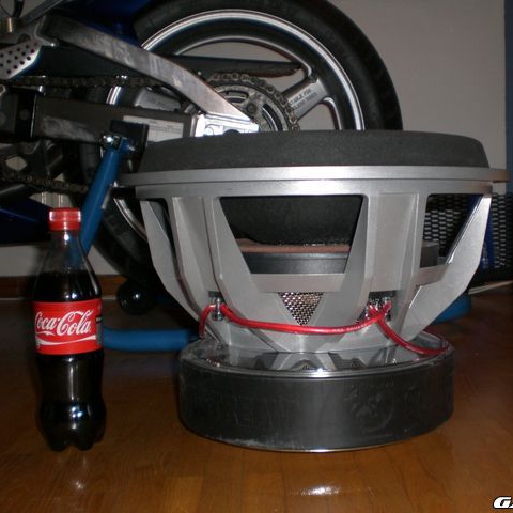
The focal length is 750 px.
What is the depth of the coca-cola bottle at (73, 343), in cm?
74.0
